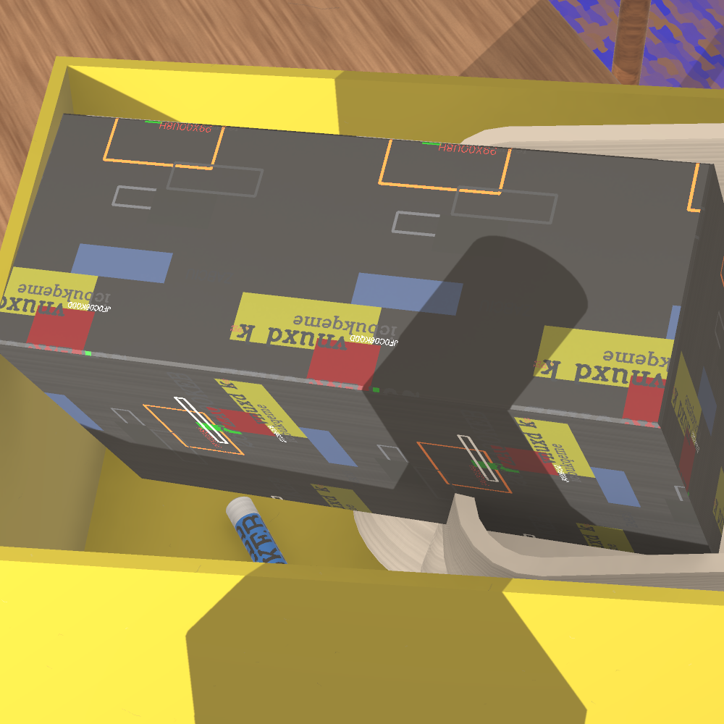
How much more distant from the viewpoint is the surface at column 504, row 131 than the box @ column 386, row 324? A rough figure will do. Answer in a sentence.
It's 10 centimetres deeper.
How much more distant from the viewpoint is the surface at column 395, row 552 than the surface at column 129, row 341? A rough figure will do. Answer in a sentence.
It's 17 centimetres deeper.
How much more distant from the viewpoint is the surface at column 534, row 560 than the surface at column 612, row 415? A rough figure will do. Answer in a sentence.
It's 7 centimetres deeper.
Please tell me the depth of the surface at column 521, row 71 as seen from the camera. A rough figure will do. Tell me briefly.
Estimated at 88 centimetres.
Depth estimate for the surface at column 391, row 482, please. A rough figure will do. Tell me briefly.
Roughly 51 centimetres from the viewpoint.
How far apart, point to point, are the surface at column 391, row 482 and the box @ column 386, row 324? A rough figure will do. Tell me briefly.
Approximately 7 centimetres.
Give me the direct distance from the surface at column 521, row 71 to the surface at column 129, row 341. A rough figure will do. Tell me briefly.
Somewhere around 45 centimetres.
